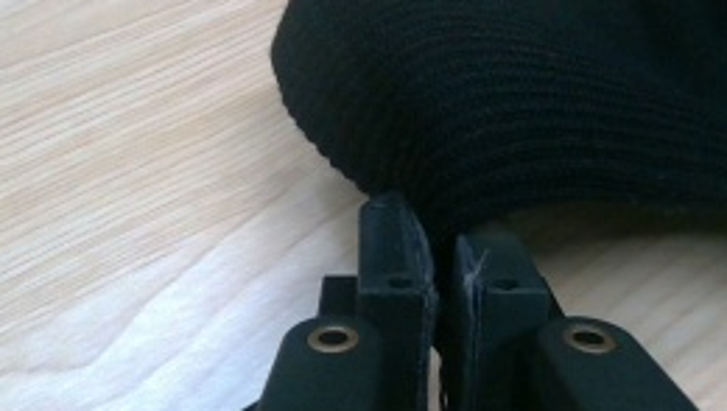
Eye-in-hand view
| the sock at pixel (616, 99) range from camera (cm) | 10.6 |
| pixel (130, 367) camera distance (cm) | 12.9 |
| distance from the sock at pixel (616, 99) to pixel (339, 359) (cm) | 7.0 |
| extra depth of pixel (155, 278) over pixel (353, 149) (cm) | 3.3 |
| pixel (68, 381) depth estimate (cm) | 12.8 |
